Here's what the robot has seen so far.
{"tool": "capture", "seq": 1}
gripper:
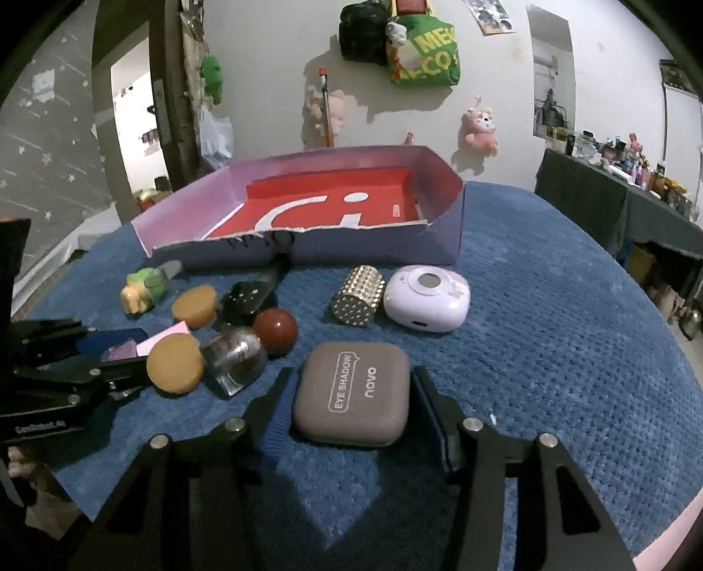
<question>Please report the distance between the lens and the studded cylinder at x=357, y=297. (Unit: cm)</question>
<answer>14.8 centimeters</answer>
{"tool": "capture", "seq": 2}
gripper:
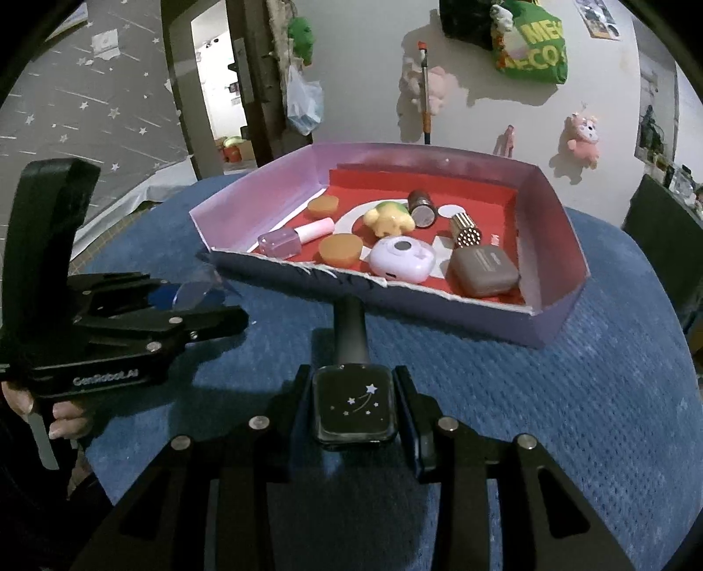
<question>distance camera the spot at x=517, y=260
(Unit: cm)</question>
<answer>21.2 centimeters</answer>
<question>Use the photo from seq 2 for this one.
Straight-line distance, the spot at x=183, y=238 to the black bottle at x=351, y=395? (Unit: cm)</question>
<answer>36.6 centimeters</answer>
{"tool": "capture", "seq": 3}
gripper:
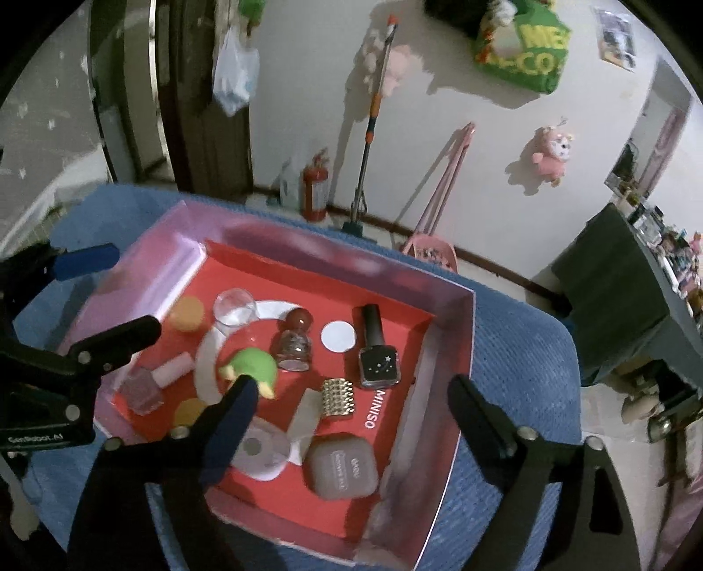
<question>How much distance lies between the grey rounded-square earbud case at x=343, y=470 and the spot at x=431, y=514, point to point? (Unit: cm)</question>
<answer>7.3 centimeters</answer>
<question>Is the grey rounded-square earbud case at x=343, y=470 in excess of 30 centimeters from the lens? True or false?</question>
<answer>false</answer>
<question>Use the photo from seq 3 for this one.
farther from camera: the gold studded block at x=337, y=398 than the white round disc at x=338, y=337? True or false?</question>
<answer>false</answer>
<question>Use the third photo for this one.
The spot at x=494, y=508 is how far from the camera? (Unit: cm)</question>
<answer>17.0 centimeters</answer>
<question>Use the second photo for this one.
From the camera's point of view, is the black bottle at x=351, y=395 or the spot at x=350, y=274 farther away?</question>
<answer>the spot at x=350, y=274</answer>
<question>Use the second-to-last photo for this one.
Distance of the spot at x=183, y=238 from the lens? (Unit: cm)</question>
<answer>33.5 centimeters</answer>
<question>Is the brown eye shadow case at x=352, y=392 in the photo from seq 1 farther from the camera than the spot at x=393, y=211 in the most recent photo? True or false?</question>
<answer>false</answer>
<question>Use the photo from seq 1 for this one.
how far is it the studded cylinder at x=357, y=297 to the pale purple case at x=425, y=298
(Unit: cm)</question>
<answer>3.7 centimeters</answer>
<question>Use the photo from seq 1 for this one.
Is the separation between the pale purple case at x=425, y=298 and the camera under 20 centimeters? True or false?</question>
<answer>true</answer>
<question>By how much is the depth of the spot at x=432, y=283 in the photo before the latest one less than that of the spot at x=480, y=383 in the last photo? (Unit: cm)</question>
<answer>3.8 centimeters</answer>
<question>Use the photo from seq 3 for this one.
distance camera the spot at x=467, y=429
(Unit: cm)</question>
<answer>8.5 centimeters</answer>
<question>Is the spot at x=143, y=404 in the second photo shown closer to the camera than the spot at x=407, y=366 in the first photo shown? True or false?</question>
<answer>false</answer>
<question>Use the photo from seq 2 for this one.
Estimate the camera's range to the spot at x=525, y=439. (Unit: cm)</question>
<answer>6.3 centimeters</answer>
